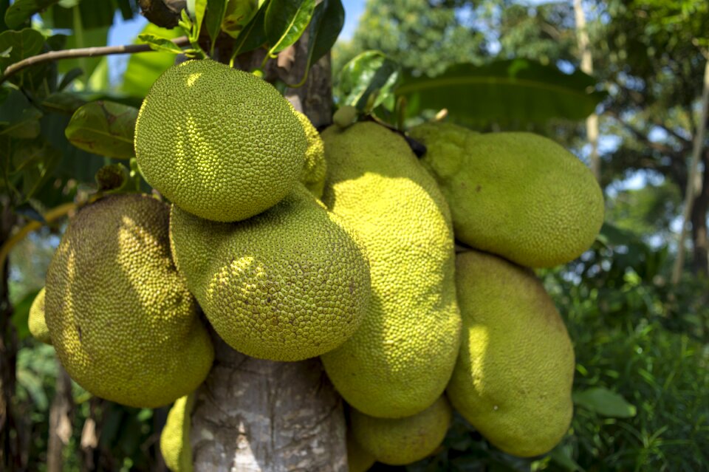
d(the jackfruit at pixel 397,270, the spot at pixel 273,105):
1.0 feet
estimated 3D distance, the spot at pixel 414,208 to the spot at pixel 428,391:
0.9 feet
the jackfruit at pixel 397,270 range from camera:
4.5 feet
distance from camera to the spot at pixel 98,115:
4.5 feet
